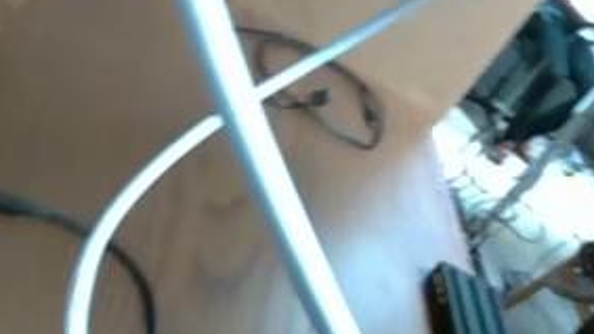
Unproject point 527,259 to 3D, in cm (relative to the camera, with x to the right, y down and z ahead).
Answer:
(96.8, 39.2, 288.1)

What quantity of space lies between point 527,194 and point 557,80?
549 millimetres

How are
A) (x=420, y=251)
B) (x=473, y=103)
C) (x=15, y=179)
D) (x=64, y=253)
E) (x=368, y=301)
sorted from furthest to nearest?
(x=473, y=103)
(x=420, y=251)
(x=368, y=301)
(x=15, y=179)
(x=64, y=253)

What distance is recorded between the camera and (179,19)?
69.6 centimetres

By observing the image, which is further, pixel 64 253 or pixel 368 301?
pixel 368 301

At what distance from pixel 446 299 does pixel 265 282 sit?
0.536ft

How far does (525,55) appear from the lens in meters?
3.555

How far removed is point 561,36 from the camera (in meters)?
3.365

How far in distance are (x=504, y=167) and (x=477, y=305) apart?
10.441 ft

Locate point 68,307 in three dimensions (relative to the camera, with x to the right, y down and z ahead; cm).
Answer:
(-11.8, 7.2, 34.1)

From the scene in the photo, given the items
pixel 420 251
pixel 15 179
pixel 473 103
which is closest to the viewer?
pixel 15 179

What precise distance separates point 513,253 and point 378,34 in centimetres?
220.8

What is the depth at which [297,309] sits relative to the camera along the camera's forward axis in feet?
1.486

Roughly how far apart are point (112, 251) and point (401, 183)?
1.209 feet

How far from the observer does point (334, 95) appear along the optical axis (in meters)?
0.770

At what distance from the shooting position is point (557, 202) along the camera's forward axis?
11.600 ft

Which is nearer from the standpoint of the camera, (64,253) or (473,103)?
(64,253)

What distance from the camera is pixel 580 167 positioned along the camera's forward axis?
3.582 m

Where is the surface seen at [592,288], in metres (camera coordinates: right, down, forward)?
(0.959, 0.397, 2.216)

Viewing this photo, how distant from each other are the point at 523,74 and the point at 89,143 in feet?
11.031

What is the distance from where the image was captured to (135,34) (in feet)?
2.043

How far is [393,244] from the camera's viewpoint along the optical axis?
1.944ft

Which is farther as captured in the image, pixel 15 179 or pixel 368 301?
pixel 368 301
